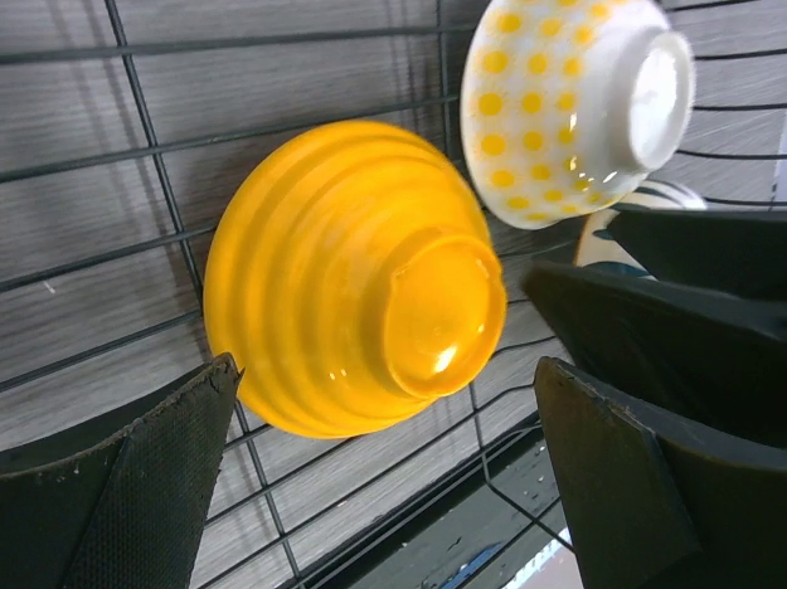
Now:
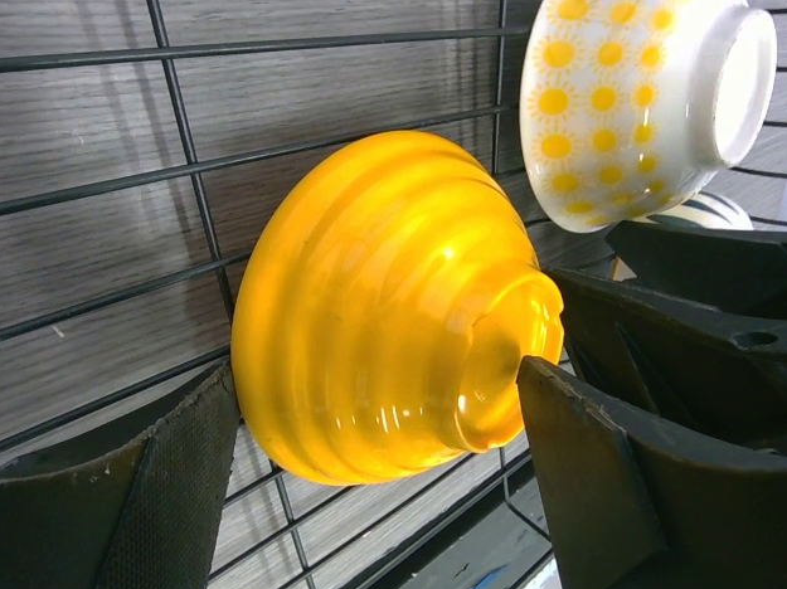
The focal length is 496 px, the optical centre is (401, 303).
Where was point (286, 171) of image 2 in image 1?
[250, 148]
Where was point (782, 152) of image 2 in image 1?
[769, 133]
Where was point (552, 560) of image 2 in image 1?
[552, 542]
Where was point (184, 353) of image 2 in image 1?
[163, 312]
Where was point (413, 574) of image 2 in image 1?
[404, 544]
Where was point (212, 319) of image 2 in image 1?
[188, 282]
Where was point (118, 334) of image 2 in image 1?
[103, 292]
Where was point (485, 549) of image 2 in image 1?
[478, 524]
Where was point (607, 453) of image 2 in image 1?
on the gripper
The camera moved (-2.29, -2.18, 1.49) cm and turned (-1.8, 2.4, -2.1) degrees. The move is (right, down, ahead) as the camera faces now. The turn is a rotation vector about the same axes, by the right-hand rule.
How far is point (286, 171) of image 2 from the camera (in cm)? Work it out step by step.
Match in image 1: (250, 148)
Lens distortion: small
With the camera's turn undone = (250, 148) rotated by (1.8, -2.4, 2.1) degrees = (231, 122)
Parallax in x = 231 − 286 = -55 px
Pixels from centre = 231 − 401 = -170 px
Depth = (focal length × move right − pixels from centre × move ahead) / parallax = (496 × (-2.29) − (-170) × 1.49) / (-55) = (-1135.84 − (-253.3)) / (-55) = -882.54 / (-55) = 16.0 cm
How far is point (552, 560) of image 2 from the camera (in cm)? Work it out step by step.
Match in image 1: (552, 542)
Lens distortion: small
With the camera's turn undone = (552, 542) rotated by (1.8, -2.4, 2.1) degrees = (519, 525)
Parallax in y = 525 − 560 = -35 px
Pixels from centre = 525 − 303 = 222 px
Depth = (focal length × move down − pixels from centre × move ahead) / parallax = (496 × (-2.18) − 222 × 1.49) / (-35) = (-1081.28 − 330.78) / (-35) = -1412.06 / (-35) = 40.3 cm
